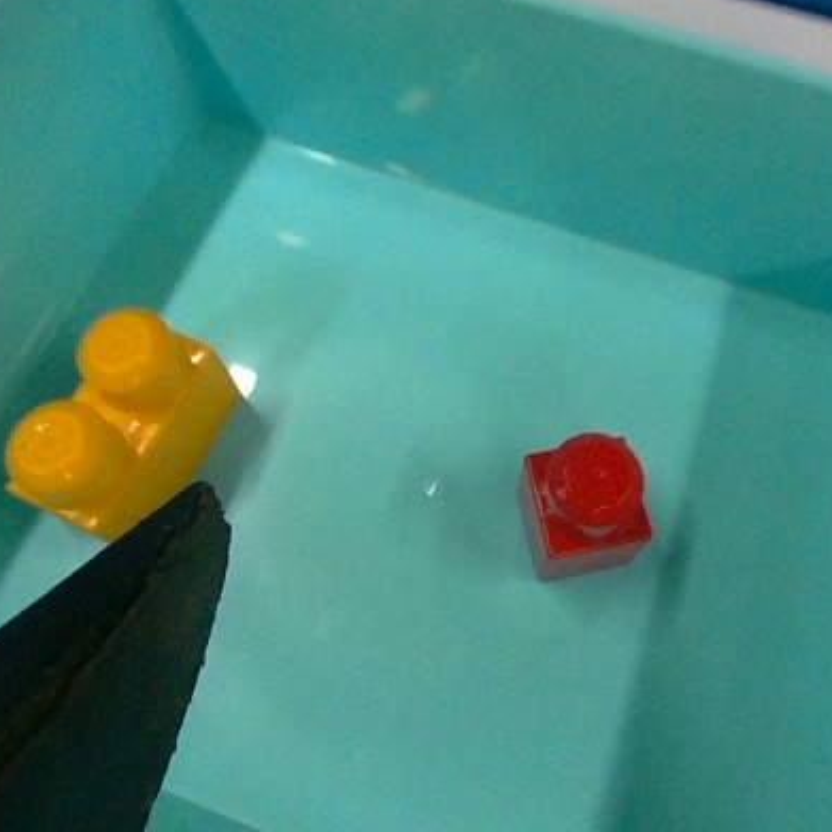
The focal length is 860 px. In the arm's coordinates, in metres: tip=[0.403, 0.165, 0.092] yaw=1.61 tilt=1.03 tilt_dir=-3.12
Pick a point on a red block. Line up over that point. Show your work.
Red block: at (581, 490)
Spot straight below the gripper: (510, 699)
Gap right in the image ≈ 0.017 m
Gap up in the image ≈ 0.045 m
Image right, in the arm's axes = (cos(yaw), sin(yaw)) = (cos(1.61), sin(1.61)) = (-0.039, 0.999)
Image up, in the arm's axes = (-sin(yaw), cos(yaw)) = (-0.999, -0.039)
Move = gap right × image right + gap up × image up = 0.017 × (-0.039, 0.999) + 0.045 × (-0.999, -0.039) = (-0.046, 0.015) m
Goal = tip + move = (0.403, 0.165) + (-0.046, 0.015) = (0.357, 0.180) m
Length of the move = √((-0.046)² + 0.015²) = 0.048 m
Lined up to begin with (within 0.02 m)? 0.048 ≥ 0.02, so no
